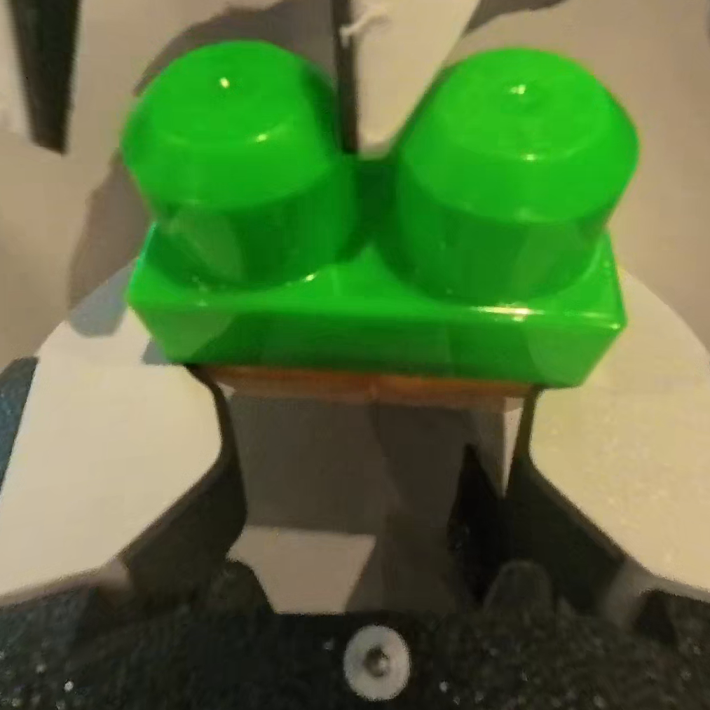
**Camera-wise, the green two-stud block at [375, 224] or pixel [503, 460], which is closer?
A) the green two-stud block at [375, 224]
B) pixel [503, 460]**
A

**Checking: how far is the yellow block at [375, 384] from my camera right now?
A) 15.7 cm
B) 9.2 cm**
B

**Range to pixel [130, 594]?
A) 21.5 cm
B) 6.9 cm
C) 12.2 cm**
B

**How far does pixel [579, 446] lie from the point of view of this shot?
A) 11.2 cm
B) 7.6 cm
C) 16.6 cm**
B

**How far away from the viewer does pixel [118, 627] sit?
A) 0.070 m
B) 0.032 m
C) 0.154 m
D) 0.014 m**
A

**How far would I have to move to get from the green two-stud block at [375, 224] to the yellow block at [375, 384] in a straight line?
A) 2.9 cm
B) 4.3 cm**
A

